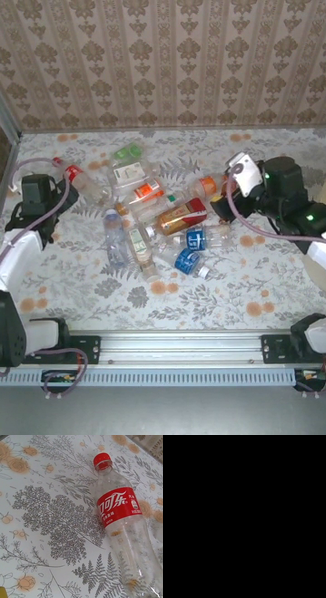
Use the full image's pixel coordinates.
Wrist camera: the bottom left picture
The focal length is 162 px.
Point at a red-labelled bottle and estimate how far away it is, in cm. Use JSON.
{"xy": [124, 542], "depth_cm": 22.6}
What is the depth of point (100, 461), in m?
0.27
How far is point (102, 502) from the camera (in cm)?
24.5
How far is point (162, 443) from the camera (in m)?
0.39
